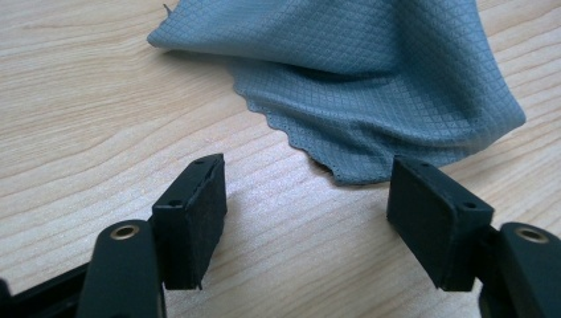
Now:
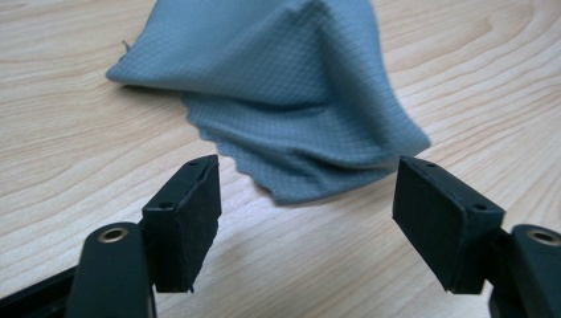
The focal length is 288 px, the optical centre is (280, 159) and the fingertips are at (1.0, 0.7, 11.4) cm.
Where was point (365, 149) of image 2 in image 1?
[448, 123]
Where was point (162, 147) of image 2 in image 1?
[207, 118]
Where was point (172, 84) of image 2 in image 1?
[220, 47]
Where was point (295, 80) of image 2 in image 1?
[361, 44]
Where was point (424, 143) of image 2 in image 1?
[519, 119]
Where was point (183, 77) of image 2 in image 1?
[232, 40]
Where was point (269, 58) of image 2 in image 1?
[334, 17]
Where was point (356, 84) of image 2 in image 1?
[444, 44]
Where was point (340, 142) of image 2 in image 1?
[413, 116]
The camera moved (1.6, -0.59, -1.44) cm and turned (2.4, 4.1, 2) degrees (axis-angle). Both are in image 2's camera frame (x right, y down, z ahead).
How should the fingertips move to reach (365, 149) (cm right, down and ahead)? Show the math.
Same point in image 1: (448, 123)
Lens distortion: small
With the camera's turn undone = (448, 123) rotated by (-2.4, -4.1, -2) degrees = (420, 131)
Disparity in x = 420 − 365 = 55 px
Pixels from centre = 420 − 280 = 140 px
Depth = (focal length × move right − pixels from centre × move ahead) / disparity = (288 × 1.6 − 140 × (-1.44)) / 55 = (460.8 − (-201.6)) / 55 = 662.4 / 55 = 12.0 cm
Right of the camera = (x − centre x) × depth / focal length = (365 − 280) × 12.0 / 288 = 3.5 cm
Down from the camera = (y − centre y) × depth / focal length = (149 − 159) × 12.0 / 288 = -0.4 cm
Offset = (right, down, depth) − fingertips = (3.5, -0.4, 12.0) − (1.0, 0.7, 11.4) = (2.5, -1.1, 0.6) cm
If I closed now, would that point be between the fingertips? maybe
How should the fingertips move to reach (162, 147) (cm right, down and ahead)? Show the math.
Same point in image 1: (207, 118)
Lens distortion: small
With the camera's turn undone = (207, 118) rotated by (-2.4, -4.1, -2) degrees = (184, 132)
Disparity in x = 184 − 162 = 22 px
Pixels from centre = 184 − 280 = -96 px
Depth = (focal length × move right − pixels from centre × move ahead) / disparity = (288 × 1.6 − (-96) × (-1.44)) / 22 = (460.8 − 138.24) / 22 = 322.56 / 22 = 14.7 cm
Right of the camera = (x − centre x) × depth / focal length = (162 − 280) × 14.7 / 288 = -6.0 cm
Down from the camera = (y − centre y) × depth / focal length = (147 − 159) × 14.7 / 288 = -0.6 cm
Offset = (right, down, depth) − fingertips = (-6.0, -0.6, 14.7) − (1.0, 0.7, 11.4) = (-7.0, -1.3, 3.3) cm
If I closed now, would that point be between the fingertips? no
